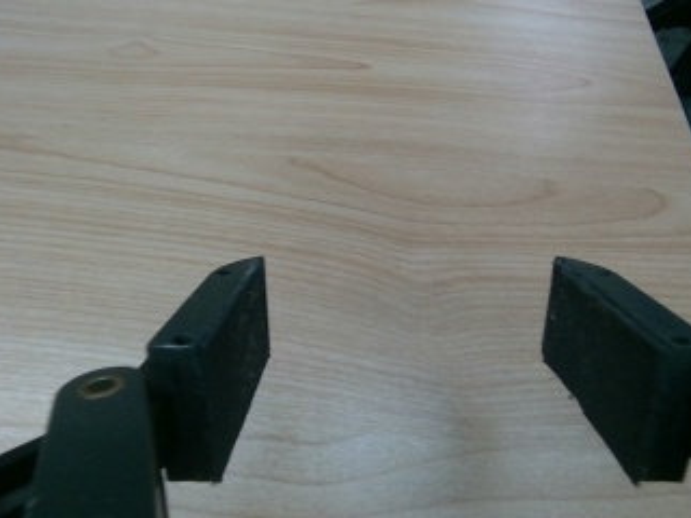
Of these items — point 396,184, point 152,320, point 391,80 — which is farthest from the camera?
point 391,80

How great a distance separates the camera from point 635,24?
225 mm

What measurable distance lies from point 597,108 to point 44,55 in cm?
24.0

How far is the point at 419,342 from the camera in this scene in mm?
142

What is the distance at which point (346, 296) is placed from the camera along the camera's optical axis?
5.88 inches

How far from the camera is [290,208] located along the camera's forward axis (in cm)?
16.7

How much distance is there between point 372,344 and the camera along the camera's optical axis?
14.1 cm

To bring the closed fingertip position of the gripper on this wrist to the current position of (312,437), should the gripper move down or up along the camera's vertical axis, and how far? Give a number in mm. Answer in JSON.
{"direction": "down", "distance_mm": 42}

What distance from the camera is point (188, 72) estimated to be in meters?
0.204

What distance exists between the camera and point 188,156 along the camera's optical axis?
0.180 m

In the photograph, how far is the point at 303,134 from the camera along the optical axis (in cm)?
18.5

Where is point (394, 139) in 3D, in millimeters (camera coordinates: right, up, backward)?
(19, 47, -184)

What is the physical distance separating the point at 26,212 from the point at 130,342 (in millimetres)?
67

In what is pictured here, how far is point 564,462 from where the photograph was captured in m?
0.124

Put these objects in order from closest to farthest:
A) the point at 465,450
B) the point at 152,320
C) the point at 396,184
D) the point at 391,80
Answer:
the point at 465,450 → the point at 152,320 → the point at 396,184 → the point at 391,80

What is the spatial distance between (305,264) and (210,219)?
0.038 metres

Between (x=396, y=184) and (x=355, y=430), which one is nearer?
(x=355, y=430)

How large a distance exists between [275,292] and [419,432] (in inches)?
2.40

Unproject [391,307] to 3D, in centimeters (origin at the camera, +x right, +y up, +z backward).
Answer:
(1.5, -1.5, -14.8)

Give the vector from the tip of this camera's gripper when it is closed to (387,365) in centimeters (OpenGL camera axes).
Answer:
(-0.2, -2.5, -2.6)

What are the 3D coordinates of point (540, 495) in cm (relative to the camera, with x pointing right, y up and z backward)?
(5.1, -6.2, -12.0)

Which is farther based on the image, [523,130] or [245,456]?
[523,130]

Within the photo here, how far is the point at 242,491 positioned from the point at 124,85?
168 millimetres

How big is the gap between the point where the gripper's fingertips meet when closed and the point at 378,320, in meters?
0.036

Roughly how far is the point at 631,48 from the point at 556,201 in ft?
0.356

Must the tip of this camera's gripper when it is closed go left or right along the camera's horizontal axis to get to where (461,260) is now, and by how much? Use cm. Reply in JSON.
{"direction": "right", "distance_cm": 2.5}

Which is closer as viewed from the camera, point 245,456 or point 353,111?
point 245,456
